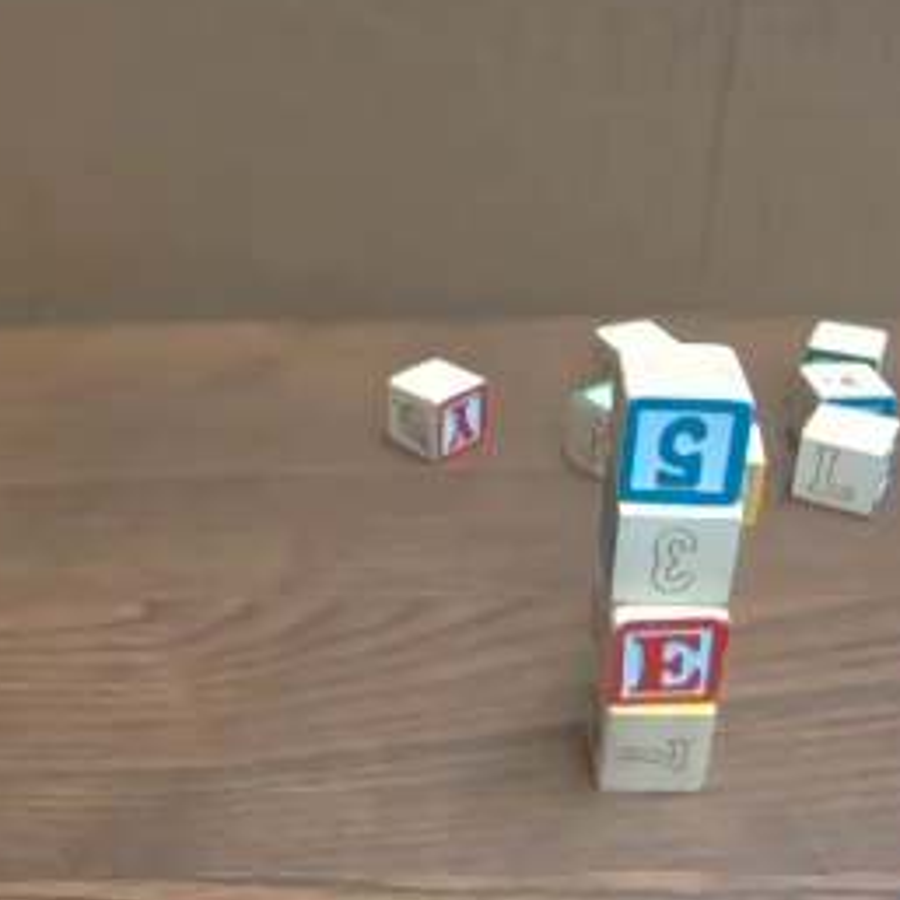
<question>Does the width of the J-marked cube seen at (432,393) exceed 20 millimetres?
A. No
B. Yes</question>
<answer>B. Yes</answer>
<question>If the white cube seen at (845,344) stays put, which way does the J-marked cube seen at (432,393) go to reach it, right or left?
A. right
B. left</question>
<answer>A. right</answer>
